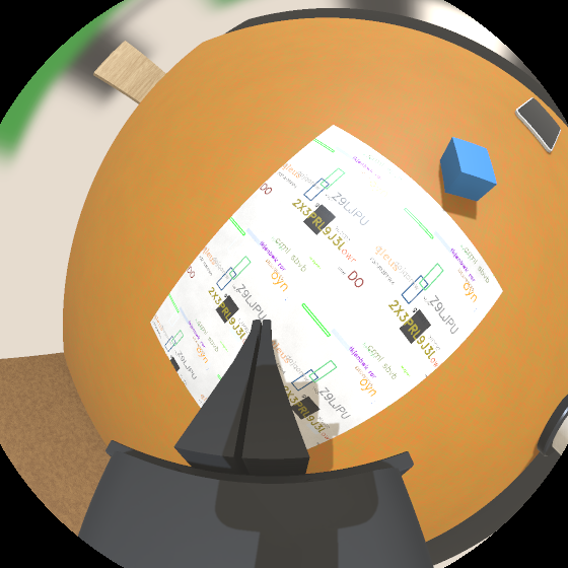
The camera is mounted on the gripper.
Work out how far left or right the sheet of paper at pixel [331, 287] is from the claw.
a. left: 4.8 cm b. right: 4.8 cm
b. right: 4.8 cm
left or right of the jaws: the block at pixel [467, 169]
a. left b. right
b. right
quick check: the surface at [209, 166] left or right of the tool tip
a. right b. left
b. left
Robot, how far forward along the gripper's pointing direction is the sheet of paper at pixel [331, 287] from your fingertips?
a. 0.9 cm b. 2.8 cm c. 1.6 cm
b. 2.8 cm
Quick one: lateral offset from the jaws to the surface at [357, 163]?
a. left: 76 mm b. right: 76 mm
b. right: 76 mm
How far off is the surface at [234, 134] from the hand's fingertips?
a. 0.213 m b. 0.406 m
a. 0.213 m
